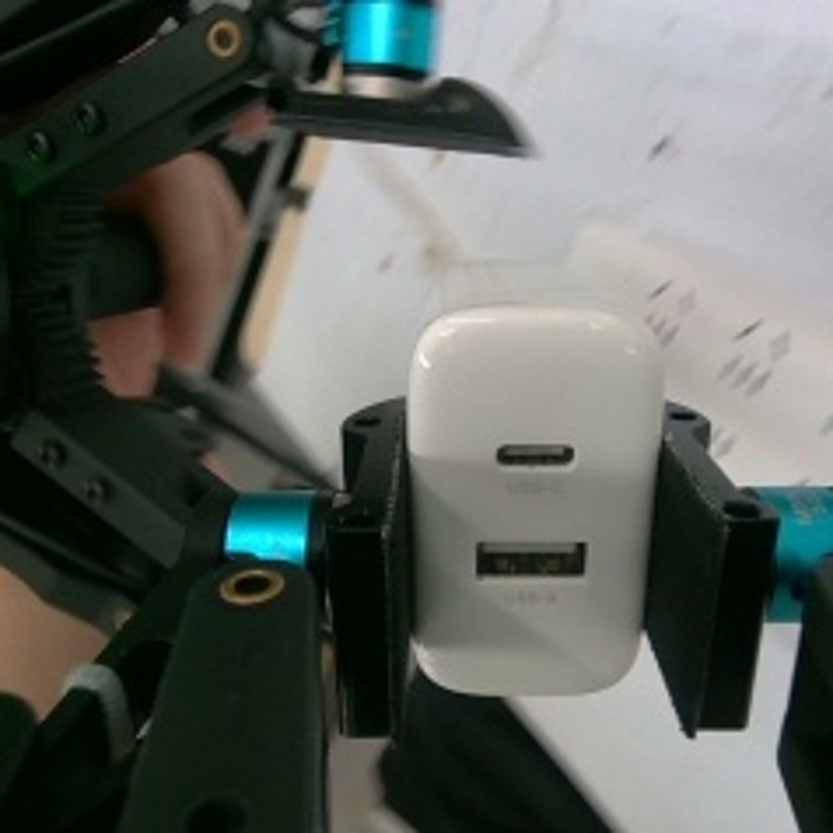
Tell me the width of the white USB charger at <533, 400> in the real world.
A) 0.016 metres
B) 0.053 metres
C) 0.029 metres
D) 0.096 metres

C)

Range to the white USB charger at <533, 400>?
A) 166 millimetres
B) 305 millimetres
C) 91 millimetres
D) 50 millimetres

C)

